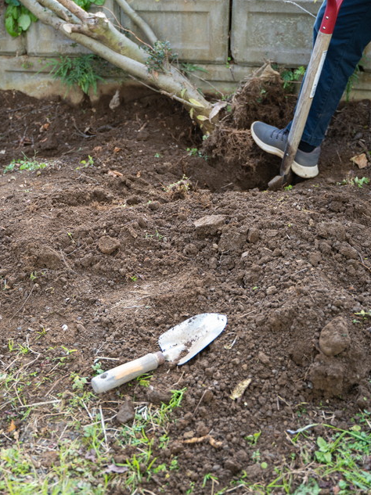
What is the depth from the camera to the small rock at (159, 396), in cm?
207.8
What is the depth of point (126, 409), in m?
2.041
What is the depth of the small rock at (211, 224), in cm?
272.7
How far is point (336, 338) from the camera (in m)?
2.072
